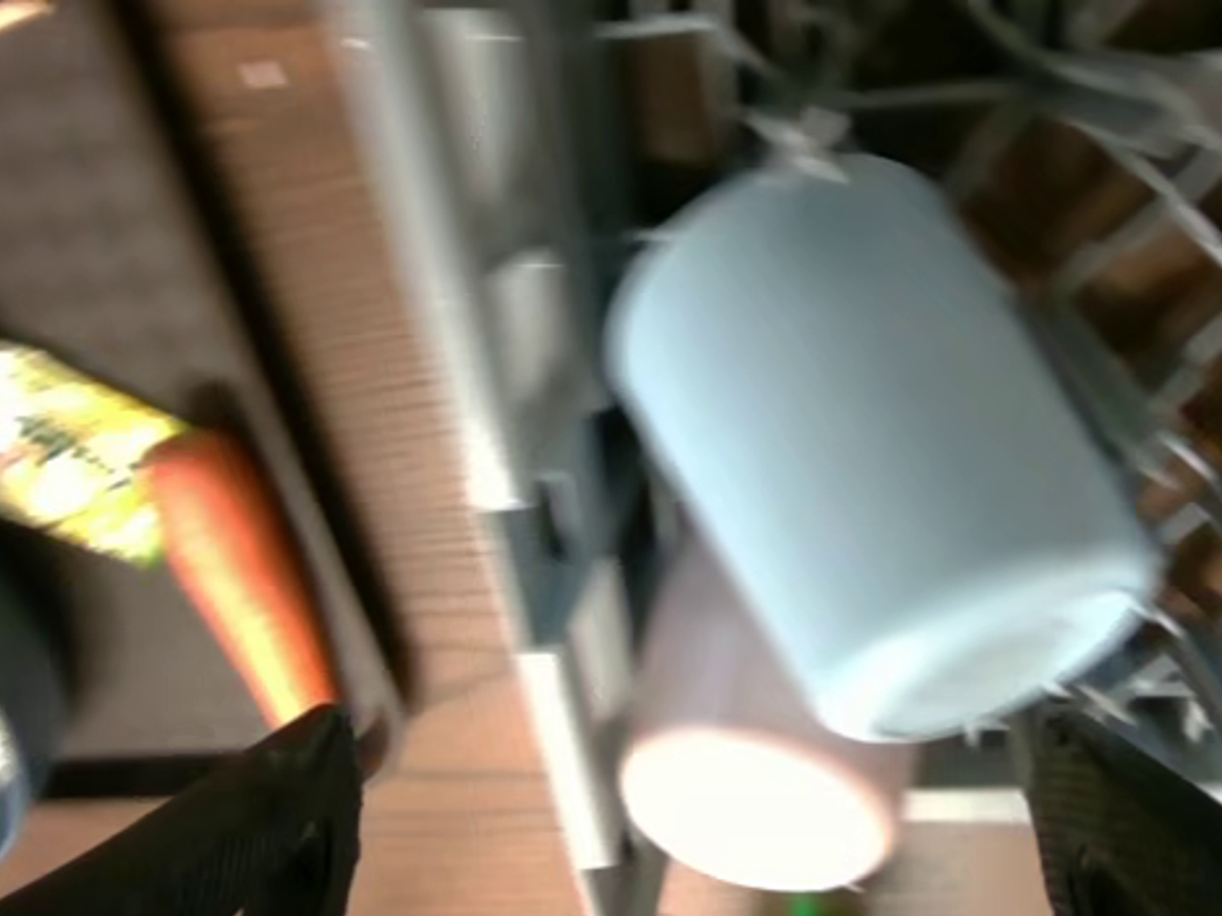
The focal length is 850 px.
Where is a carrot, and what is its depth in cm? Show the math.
Pixel: (231, 553)
Edges: (189, 595), (294, 555)
Span in pixels = √((294 − 189)² + (595 − 555)²) = 112 px
Real span ≈ 3.4 cm
Distance = focal length × real span ÷ span in pixels = 850 × 3.4 ÷ 112 = 25.8 cm
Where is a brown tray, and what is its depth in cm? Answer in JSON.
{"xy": [45, 244], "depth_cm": 23.7}
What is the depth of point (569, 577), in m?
0.17
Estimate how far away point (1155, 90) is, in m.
0.12
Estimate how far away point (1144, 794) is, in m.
0.08
